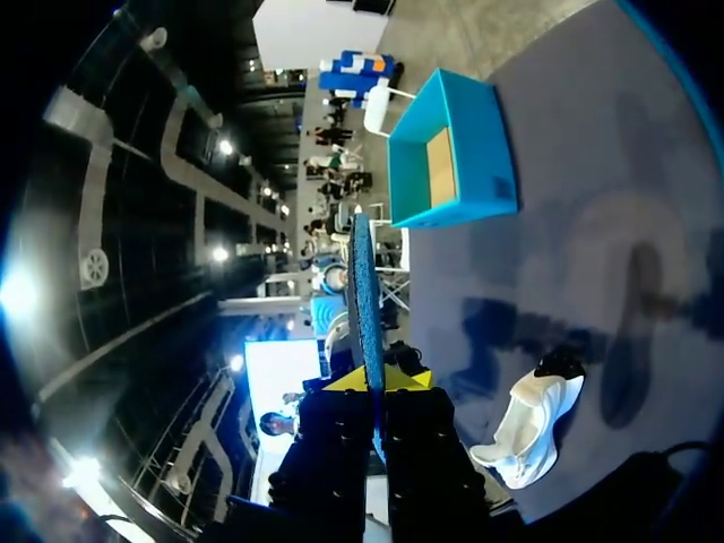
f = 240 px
**Which has the lower depth value, pixel (190, 327) or pixel (492, 222)?**
Pixel (492, 222).

**What distance is pixel (372, 356) from the camera at?**
0.095 metres.

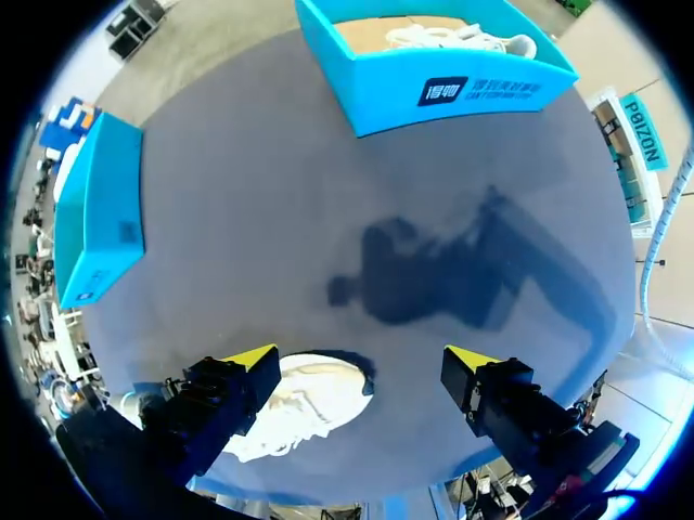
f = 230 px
**Which has the lower depth value, pixel (341, 389) or pixel (361, 437)?**
Pixel (341, 389).

**What distance is pixel (388, 196) from the camera at?**
0.267 metres.

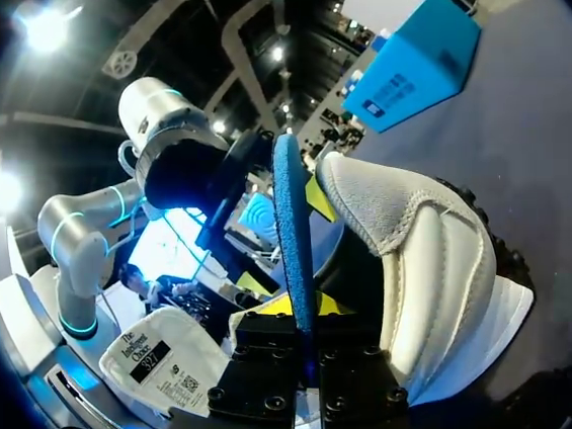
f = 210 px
**Which has the lower depth value, pixel (228, 122) or pixel (142, 240)?**
Pixel (142, 240).

**What distance is pixel (195, 77) from the camera at?**
4.426 metres.

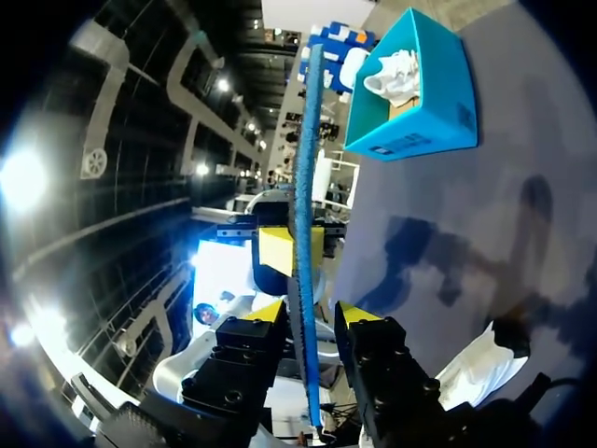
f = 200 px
**Which has the lower depth value, pixel (358, 249) or pixel (153, 230)?**
Pixel (358, 249).

**What distance is pixel (165, 138) from the camera at?**
3.810 metres.

